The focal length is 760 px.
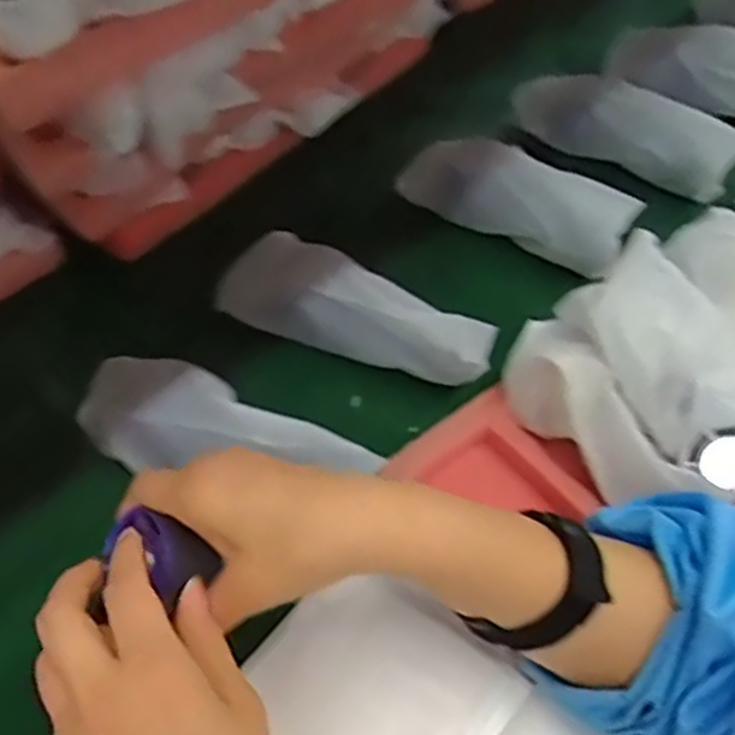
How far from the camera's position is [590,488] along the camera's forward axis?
48.0cm

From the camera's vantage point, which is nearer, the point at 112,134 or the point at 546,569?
the point at 546,569

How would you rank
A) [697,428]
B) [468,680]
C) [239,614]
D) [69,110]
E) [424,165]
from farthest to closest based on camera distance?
[424,165] → [69,110] → [697,428] → [468,680] → [239,614]

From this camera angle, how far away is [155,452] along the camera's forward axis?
0.481 meters

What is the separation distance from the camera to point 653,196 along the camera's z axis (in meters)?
0.746

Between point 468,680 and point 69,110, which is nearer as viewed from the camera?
point 468,680

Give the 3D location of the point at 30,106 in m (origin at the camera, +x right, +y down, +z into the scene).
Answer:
(-0.214, -0.163, 0.501)

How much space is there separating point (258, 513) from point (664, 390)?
26.6cm

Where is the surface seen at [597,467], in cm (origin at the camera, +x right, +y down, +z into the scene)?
(14.1, 6.3, 46.7)

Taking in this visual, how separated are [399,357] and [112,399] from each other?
0.199 meters

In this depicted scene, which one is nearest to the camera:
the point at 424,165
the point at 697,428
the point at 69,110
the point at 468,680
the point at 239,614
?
the point at 239,614

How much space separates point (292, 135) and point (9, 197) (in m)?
0.244

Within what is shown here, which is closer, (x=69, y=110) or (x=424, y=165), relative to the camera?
(x=69, y=110)

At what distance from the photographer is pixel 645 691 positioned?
0.349 metres

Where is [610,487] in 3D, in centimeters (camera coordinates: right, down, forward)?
(14.8, 7.4, 46.1)

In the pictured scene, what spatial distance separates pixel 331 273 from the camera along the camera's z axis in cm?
55.9

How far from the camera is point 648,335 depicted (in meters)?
0.471

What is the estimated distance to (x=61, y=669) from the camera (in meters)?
0.289

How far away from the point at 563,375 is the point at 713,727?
0.224 m

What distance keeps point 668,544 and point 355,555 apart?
16.3 cm

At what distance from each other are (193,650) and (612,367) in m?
0.309

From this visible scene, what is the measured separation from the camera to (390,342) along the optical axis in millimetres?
544

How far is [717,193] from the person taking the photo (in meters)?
0.731
